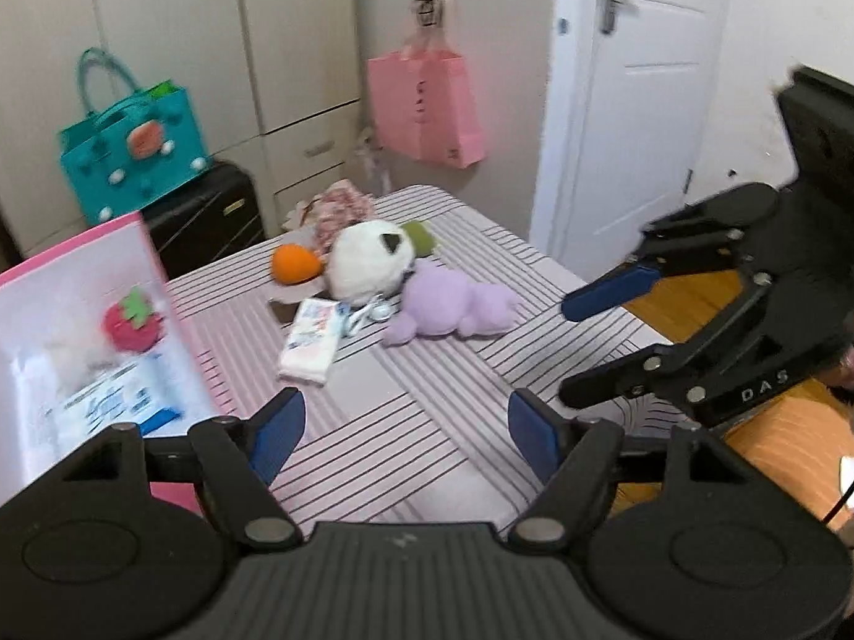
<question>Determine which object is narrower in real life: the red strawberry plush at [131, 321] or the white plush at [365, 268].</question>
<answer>The red strawberry plush</answer>
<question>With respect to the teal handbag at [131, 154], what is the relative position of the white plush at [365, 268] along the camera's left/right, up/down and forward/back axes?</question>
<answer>Right 0.497 meters, down 0.245 meters, back 0.366 meters</answer>
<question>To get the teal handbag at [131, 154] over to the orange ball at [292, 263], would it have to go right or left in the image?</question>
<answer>Right</answer>
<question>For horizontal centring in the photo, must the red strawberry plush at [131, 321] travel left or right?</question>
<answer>Right</answer>
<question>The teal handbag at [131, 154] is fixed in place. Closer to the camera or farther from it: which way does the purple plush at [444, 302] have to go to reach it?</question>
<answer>Farther</answer>
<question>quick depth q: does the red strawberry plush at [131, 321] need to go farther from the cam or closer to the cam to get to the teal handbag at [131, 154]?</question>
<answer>Farther</answer>
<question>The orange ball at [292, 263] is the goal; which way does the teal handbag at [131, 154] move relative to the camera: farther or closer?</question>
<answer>Closer</answer>
